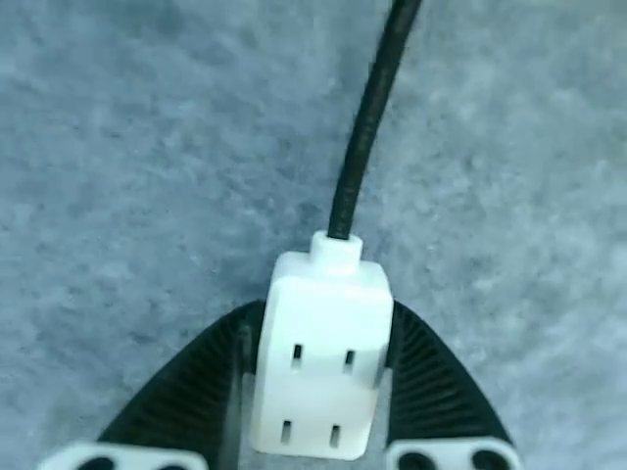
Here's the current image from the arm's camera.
Quick one: depth of the white block-shaped outlet socket located at column 318, row 362? (in cm) Number only. -> 10.5
depth from camera for the surface at column 418, row 304
(in cm) Number only. -> 12.1
Depth estimate for the surface at column 510, row 28, please. (in cm) Number only. -> 9.9
In three-dimensional space, how far apart are the surface at column 343, row 373 and the white block-shaped outlet socket located at column 318, row 362? (in cm) Number only. -> 0.6
How far does the camera sit from the surface at column 429, row 90? (in cm) Number only. -> 10.4
What's the range from the camera to the surface at column 343, row 373? (in cm) Number only. -> 10.5
the depth at the surface at column 311, row 314? (in cm) Number only. -> 10.2
